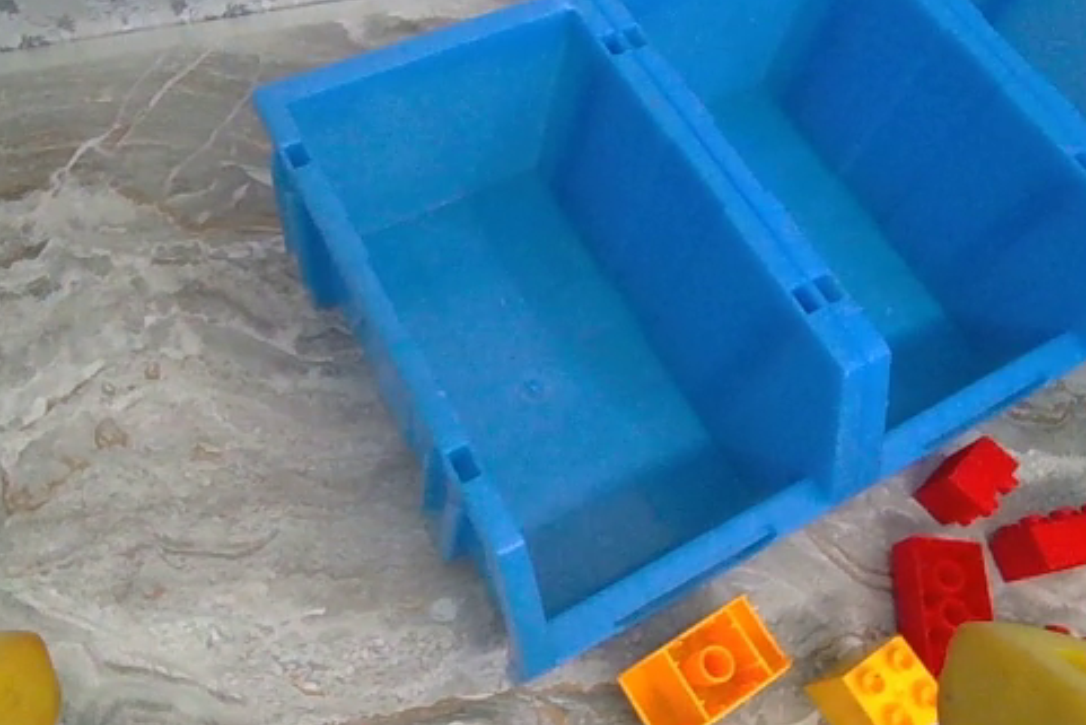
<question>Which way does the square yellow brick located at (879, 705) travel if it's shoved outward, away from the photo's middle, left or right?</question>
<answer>Right.</answer>
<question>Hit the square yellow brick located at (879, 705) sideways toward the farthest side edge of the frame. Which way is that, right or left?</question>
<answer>Left.</answer>
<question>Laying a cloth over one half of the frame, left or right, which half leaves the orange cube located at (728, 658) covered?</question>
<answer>Right.</answer>
